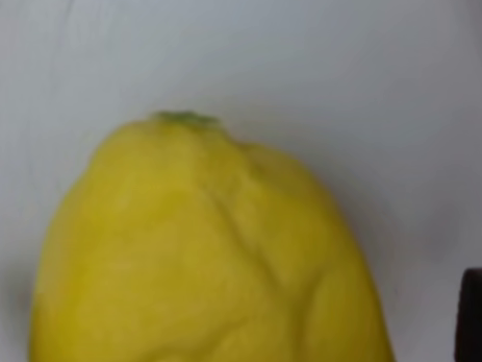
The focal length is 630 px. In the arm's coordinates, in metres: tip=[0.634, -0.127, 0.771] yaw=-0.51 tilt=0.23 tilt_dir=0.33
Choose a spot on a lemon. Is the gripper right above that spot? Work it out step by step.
Lemon: at (203, 268)
Going straight down, the gripper lands at: (215, 304)
Offset right in the image ≈ -0.006 m
Offset up in the image ≈ 0.015 m
Image right, in the arm's axes = (cos(yaw), sin(yaw)) = (cos(-0.51), sin(-0.51)) = (0.873, -0.488)
Image up, in the arm's axes = (-sin(yaw), cos(yaw)) = (0.488, 0.873)
Move = offset right · image right + offset up · image up = -0.006 · (0.873, -0.488) + 0.015 · (0.488, 0.873) = (0.002, 0.016) m
Target = tip + move = (0.634, -0.127) + (0.002, 0.016) = (0.636, -0.111) m
Distance to move = √(0.002² + 0.016²) = 0.016 m
Lined up (within 0.02 m)? 0.016 < 0.02, so yes
